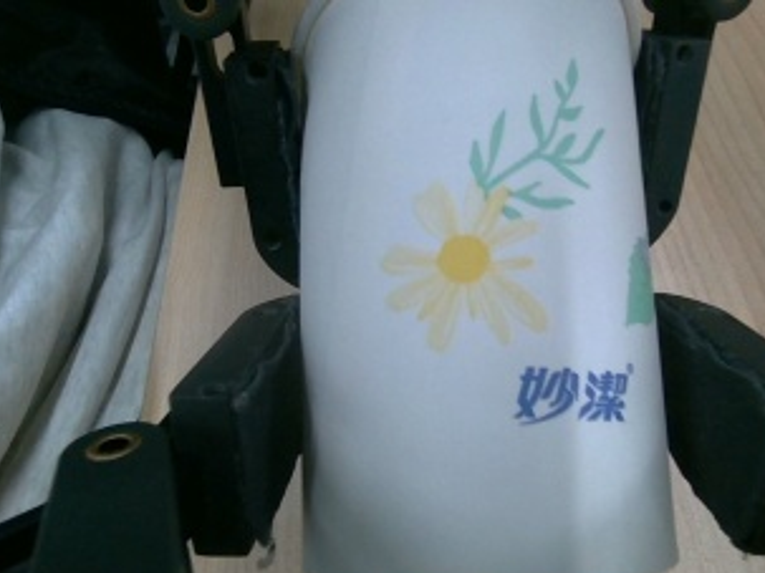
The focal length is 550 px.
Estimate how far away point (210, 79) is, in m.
0.077
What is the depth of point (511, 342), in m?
0.067
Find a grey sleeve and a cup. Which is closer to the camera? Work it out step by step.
Grey sleeve: at (13, 291), depth ≈ 16.6 cm
Cup: at (480, 329), depth ≈ 6.7 cm
Compare the depths: 6.7 < 16.6
Closer: cup
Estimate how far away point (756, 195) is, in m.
0.194
